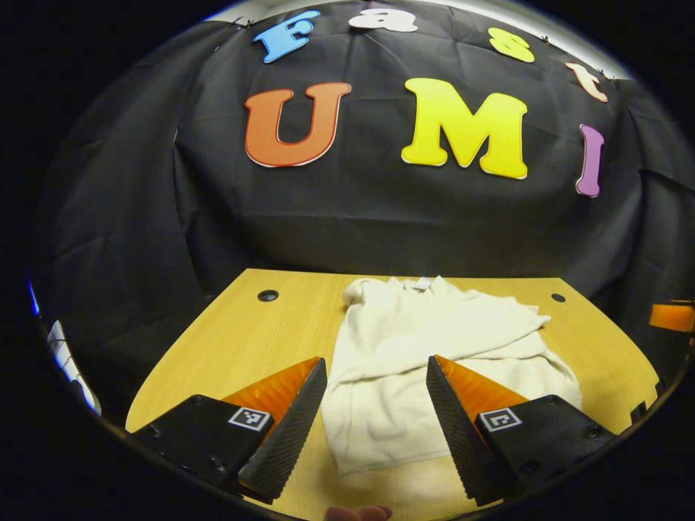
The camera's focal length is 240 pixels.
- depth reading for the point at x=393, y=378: 27.8 centimeters.
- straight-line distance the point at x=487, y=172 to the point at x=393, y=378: 54.6 centimeters.
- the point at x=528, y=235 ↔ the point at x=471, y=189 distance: 24.0 centimeters.
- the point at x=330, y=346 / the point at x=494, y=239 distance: 51.4 centimeters.
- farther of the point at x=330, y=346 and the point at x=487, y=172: The point at x=487, y=172.
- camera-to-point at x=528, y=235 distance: 50.6 centimeters.
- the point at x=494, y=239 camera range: 53.3 centimeters.
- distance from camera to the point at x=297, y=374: 11.6 centimeters.
